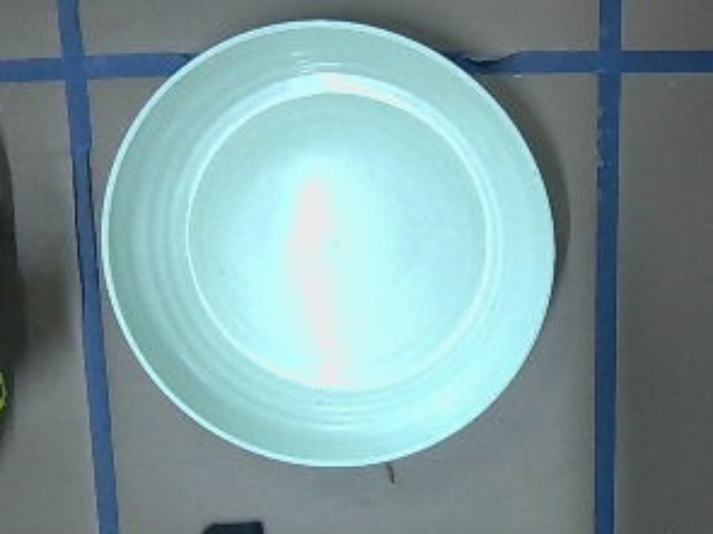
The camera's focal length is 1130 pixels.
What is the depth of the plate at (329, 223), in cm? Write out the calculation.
True size ≈ 19.7 cm
Edges: (102, 244), (552, 244)
Size in the image = 552 - 102 = 450 px
Distance from the camera = focal length * true size / size in the image = 1130 * 19.7 / 450 = 49.5 cm
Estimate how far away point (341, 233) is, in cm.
51.0
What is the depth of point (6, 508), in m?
0.545
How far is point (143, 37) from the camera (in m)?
0.499
